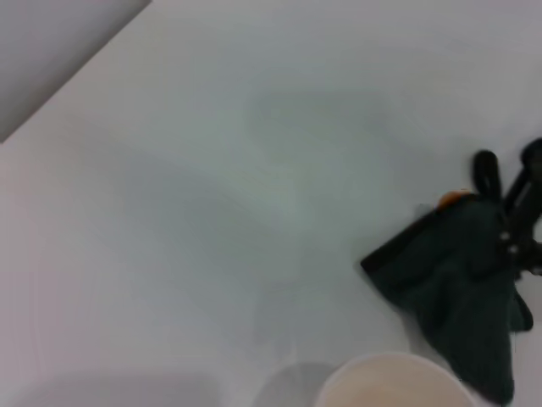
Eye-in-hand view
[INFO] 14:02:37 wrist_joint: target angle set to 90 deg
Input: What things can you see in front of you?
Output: A dark cloth, a pale round object, something small and orange, black gripper parts and a white surface
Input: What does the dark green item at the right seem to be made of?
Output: Fabric
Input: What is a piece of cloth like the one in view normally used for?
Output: Wiping or cleaning surfaces
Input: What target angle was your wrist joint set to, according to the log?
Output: 90 deg
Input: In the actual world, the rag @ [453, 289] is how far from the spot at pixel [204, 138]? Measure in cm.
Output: 19.4
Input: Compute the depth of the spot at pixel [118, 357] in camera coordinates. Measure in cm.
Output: 29.2
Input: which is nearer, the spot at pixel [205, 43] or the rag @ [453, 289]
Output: rag @ [453, 289]
